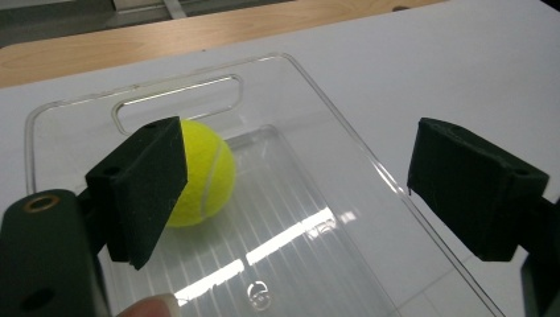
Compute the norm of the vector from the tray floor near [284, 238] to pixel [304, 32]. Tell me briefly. Just about 0.268 m.
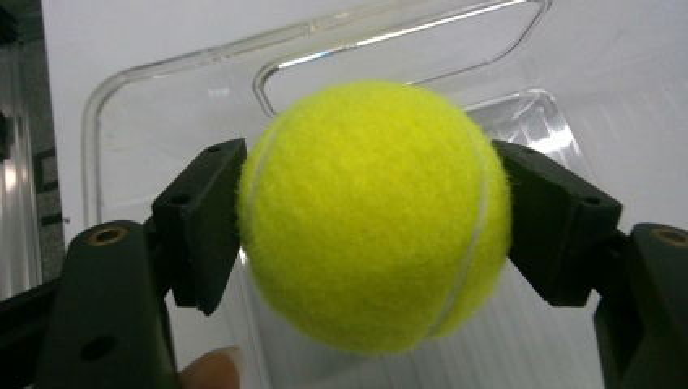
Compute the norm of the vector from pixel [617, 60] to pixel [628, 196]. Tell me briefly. Just about 0.063 m.
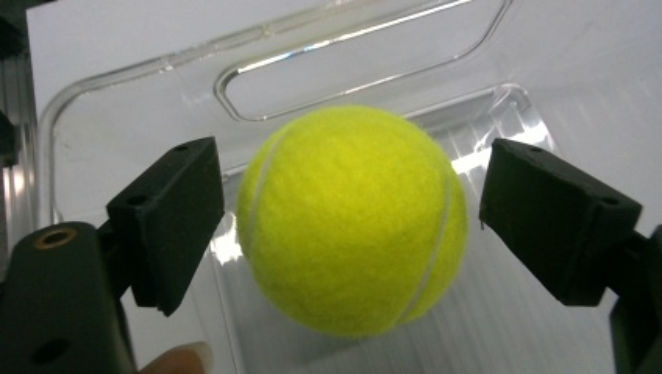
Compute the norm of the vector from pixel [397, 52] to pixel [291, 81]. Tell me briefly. Just about 0.051 m.
